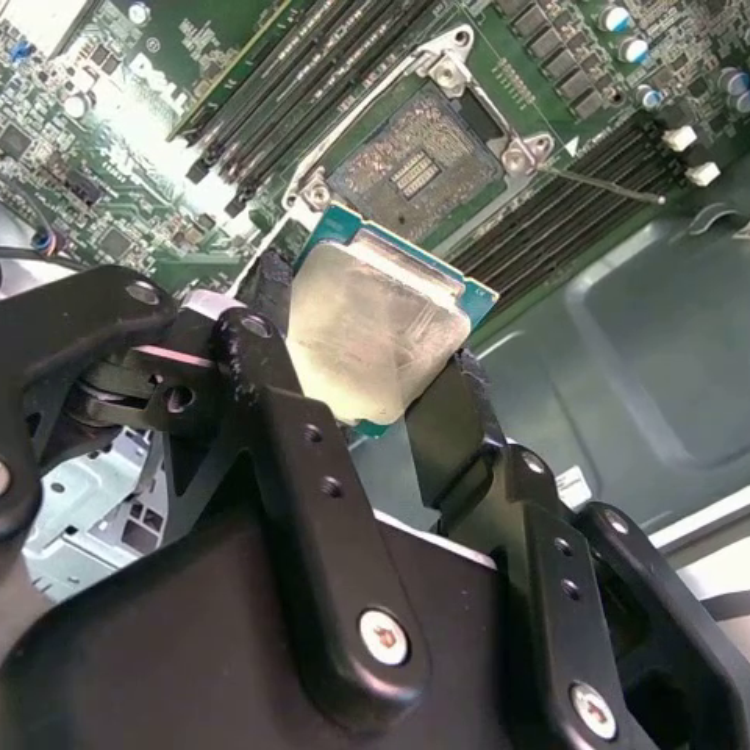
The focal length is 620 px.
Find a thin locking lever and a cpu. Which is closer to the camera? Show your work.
Thin locking lever: pixel (605, 186), depth ≈ 26.7 cm
Cpu: pixel (378, 332), depth ≈ 14.3 cm
Compare the depths: 14.3 < 26.7
Answer: cpu
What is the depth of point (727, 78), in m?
0.240
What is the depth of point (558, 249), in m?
0.285
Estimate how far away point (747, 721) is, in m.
0.080
